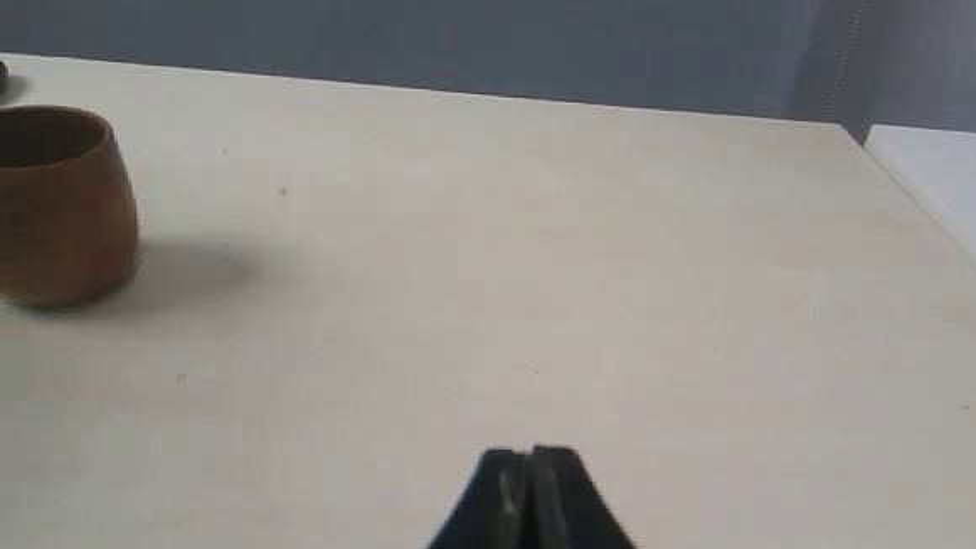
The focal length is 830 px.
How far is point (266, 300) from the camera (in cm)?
42.1
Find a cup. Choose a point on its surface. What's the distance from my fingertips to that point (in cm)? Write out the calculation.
Where the fingertips would meet: pixel (532, 506), depth: about 12.0 cm
Cup: pixel (69, 219), depth: about 36.3 cm
Ahead = object depth - fingertip depth = 36.3 - 12.0 = 24.3 cm
Right of the fingertips: about -20.2 cm
Down from the fingertips: about -6.1 cm
Total distance = sqrt(ahead^2 + right^2 + down^2) = sqrt(24.3^2 + (-20.2)^2 + (-6.1)^2) = 32.2 cm
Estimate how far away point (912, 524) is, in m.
0.351
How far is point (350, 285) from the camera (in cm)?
44.0
